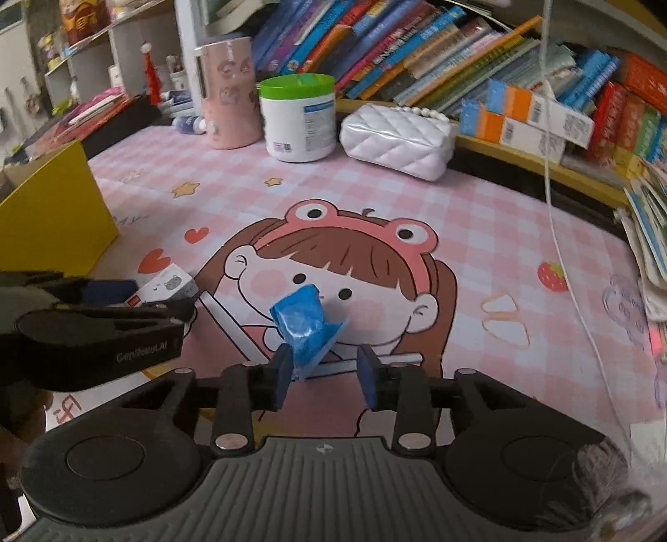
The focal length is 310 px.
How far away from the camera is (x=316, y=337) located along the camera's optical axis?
144mm

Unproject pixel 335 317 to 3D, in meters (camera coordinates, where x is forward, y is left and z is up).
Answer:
(0.212, -0.008, -0.027)

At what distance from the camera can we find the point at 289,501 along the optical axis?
41 millimetres

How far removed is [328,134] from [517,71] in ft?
0.926

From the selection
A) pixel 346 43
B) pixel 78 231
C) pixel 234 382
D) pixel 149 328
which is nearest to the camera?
pixel 234 382

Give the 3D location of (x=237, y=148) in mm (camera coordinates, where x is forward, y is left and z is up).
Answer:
(418, 126, 189)

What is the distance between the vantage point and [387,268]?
24.2cm

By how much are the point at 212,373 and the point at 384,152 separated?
0.919 feet

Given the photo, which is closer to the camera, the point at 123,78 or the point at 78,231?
the point at 78,231

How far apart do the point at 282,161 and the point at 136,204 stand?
0.635 ft

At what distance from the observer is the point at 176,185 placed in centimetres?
35.4

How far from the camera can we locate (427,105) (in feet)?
1.270

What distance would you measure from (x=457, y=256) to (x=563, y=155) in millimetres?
254

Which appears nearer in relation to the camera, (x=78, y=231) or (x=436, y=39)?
(x=78, y=231)

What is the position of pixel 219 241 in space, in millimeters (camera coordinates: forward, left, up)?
(273, 95, 33)

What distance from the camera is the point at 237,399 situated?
74 millimetres

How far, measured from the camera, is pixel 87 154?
483 millimetres

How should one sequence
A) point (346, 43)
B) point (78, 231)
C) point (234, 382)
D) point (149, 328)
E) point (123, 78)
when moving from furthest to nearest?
point (123, 78) > point (346, 43) > point (78, 231) > point (149, 328) > point (234, 382)

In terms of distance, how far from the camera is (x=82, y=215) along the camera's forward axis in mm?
233

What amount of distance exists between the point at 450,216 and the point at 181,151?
40.9cm

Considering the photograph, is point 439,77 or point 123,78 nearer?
point 439,77

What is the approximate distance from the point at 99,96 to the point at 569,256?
1.114 metres

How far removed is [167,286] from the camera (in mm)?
216
